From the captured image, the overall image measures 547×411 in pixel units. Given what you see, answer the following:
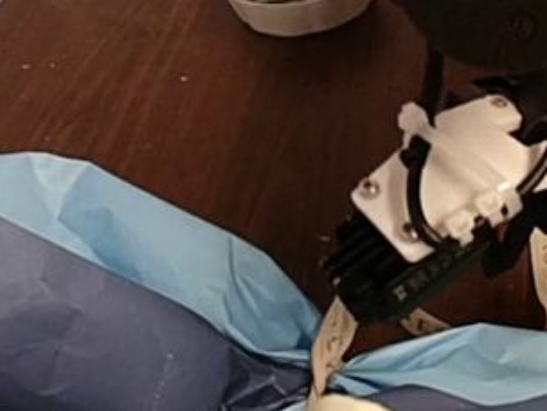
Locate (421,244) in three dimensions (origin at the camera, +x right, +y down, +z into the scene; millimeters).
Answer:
(45, 12, 182)

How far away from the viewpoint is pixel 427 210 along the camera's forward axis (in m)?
0.185

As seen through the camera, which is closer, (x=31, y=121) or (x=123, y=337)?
(x=123, y=337)

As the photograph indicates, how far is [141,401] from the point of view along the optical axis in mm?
216

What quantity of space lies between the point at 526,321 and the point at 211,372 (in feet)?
0.522

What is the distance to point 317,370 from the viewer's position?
23.6cm

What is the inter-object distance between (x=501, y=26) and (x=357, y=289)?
0.306 ft

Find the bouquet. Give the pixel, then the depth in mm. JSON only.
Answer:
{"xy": [110, 383], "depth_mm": 211}

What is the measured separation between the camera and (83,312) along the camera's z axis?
0.209m

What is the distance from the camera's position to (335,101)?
1.349ft

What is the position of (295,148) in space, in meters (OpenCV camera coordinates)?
(0.015, -0.037, 0.392)

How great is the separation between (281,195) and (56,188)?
13.7 centimetres

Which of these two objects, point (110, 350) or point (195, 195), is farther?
point (195, 195)

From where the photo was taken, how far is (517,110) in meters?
0.199

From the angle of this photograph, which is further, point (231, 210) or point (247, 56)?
point (247, 56)

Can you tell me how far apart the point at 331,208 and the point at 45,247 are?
0.618 feet

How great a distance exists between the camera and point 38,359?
0.651 feet

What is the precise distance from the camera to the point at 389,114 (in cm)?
39.2
